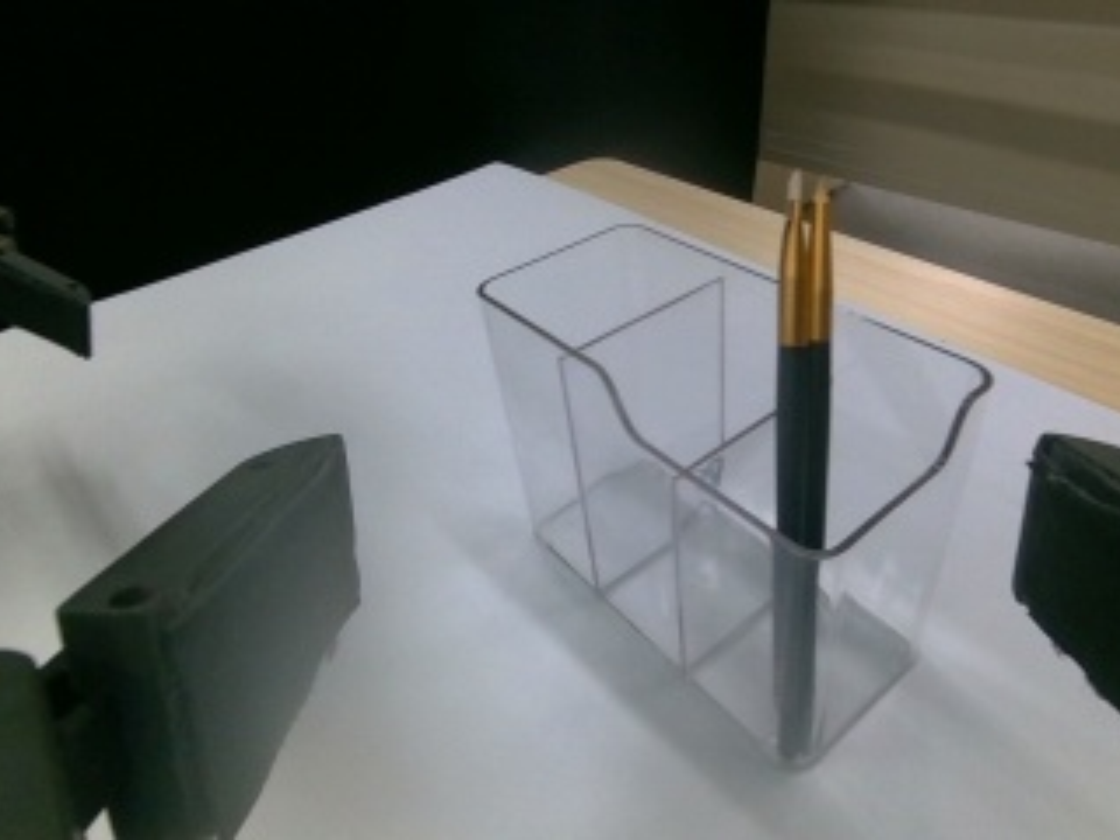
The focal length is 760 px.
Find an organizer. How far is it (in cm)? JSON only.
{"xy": [579, 316], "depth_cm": 24.5}
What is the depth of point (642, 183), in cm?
60.5
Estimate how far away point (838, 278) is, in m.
0.454
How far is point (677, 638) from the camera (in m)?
0.214
